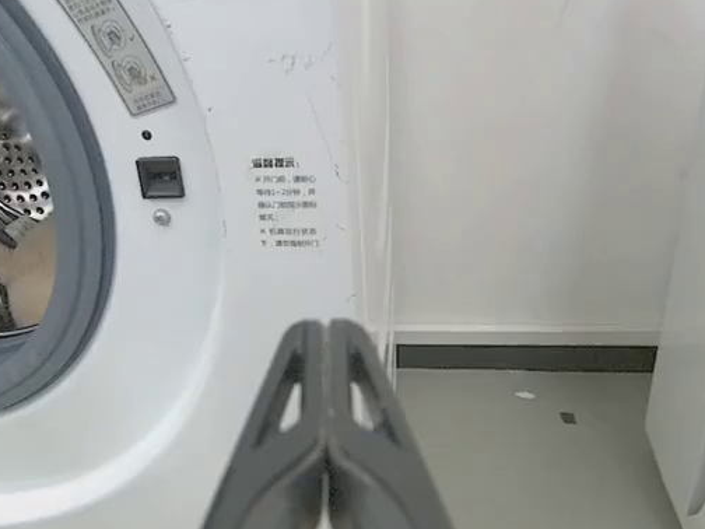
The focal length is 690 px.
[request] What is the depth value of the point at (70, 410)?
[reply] About 44 centimetres.
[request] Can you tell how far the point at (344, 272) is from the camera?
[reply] About 35 centimetres.
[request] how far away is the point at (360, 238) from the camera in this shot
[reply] About 36 centimetres.
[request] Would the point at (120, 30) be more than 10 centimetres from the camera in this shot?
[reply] Yes.
